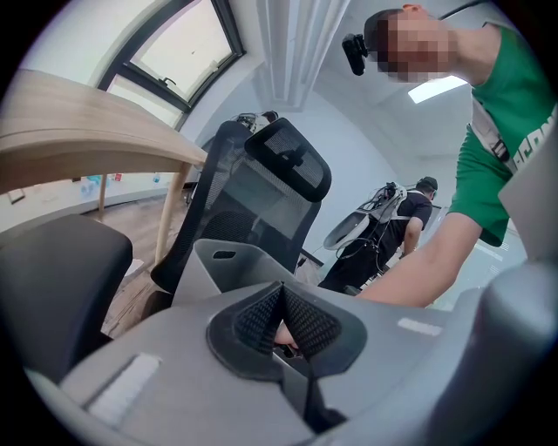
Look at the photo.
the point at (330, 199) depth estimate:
219 cm
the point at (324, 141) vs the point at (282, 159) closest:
The point at (282, 159)
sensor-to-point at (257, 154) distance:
39 cm
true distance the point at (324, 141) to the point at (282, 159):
200 cm
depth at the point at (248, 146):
35 cm
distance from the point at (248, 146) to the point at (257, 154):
4 cm
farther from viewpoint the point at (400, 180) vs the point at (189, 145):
The point at (400, 180)
